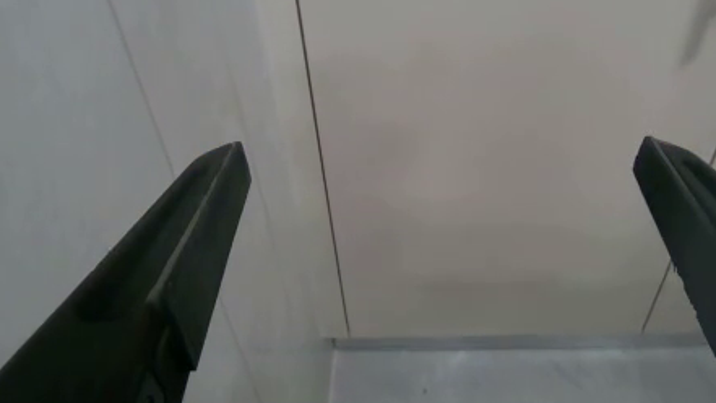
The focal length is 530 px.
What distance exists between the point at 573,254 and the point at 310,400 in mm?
377

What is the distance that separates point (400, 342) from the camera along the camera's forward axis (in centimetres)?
79.9

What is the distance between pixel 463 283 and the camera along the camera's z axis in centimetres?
68.6

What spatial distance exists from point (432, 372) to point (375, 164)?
0.388 metres

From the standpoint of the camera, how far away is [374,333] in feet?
2.526

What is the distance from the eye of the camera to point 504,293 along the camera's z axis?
0.694m

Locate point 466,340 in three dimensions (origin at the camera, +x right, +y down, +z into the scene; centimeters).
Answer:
(16.6, 21.0, 79.8)

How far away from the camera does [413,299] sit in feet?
2.339

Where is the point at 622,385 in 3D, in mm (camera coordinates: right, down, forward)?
(397, 277, 767)

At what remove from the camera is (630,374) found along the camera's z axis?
2.553 feet

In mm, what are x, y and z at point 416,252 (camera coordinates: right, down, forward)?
(73, 63, 652)

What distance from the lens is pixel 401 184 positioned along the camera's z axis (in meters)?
0.577

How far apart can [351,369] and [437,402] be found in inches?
5.34

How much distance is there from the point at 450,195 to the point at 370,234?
0.111 metres

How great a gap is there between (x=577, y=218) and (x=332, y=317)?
36.0 cm

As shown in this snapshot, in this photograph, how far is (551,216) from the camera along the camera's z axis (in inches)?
23.58

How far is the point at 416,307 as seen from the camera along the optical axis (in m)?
0.724
